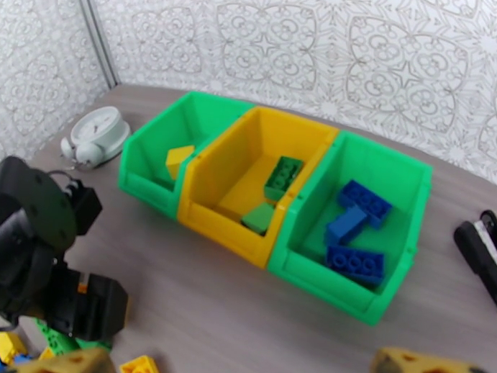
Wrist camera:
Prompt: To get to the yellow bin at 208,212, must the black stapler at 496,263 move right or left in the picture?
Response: left

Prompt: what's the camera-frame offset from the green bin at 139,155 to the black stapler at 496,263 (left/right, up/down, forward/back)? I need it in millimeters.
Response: right 448 millimeters, down 141 millimeters and back 137 millimeters

